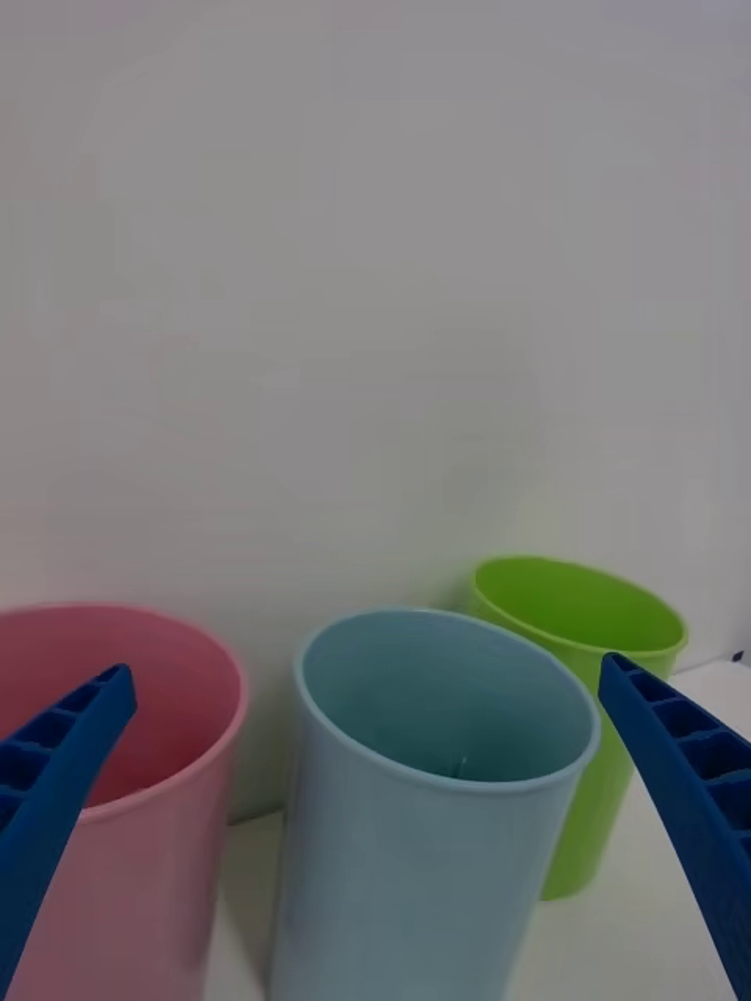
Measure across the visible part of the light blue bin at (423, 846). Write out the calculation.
Physical size ≈ 13.5 cm
Opposite edges: (292, 800), (563, 823)
Size in pixels = √((563 − 292)² + (823 − 800)²) = 272 px
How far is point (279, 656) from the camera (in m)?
0.458
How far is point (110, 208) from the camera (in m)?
0.311
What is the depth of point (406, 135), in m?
0.380
